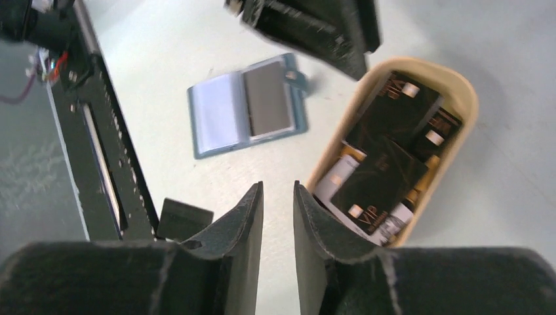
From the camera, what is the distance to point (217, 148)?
36.0cm

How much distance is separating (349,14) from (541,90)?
21.9 centimetres

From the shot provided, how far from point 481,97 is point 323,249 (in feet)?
0.93

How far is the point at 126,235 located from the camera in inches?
16.27

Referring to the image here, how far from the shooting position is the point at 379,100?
282 mm

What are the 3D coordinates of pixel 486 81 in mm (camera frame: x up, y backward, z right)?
(73, -271, 200)

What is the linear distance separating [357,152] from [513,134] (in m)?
0.14

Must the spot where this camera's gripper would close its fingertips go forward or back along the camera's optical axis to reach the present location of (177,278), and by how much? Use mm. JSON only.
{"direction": "back", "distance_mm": 109}

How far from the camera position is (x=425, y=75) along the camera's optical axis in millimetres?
263

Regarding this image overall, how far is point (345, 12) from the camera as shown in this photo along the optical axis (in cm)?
16.1

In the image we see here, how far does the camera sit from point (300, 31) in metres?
0.18

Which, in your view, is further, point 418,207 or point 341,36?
point 418,207

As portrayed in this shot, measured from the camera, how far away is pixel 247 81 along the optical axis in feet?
1.18

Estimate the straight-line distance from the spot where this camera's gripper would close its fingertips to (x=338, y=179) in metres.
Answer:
0.15

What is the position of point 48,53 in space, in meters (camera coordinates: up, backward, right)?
(0.191, -0.513, -0.426)

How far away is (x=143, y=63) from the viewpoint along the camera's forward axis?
1.466 feet

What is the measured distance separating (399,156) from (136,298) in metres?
0.27

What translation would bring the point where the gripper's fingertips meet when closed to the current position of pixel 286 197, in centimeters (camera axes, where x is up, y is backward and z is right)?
(-2.9, -18.2, 0.9)

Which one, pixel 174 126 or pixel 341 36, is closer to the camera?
pixel 341 36

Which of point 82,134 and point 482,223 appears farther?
point 82,134

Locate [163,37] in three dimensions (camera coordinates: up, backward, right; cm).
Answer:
(18.7, -43.7, -18.2)

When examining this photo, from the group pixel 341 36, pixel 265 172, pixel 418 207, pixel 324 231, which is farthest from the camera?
pixel 265 172

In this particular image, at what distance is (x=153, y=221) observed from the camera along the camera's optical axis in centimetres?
40.2

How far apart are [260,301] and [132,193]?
9.68 inches

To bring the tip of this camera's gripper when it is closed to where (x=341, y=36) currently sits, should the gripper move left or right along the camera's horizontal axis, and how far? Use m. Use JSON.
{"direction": "right", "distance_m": 0.039}

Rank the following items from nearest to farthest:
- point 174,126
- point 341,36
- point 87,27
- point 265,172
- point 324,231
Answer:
point 324,231 → point 341,36 → point 265,172 → point 174,126 → point 87,27

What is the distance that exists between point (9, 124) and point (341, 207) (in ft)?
2.20
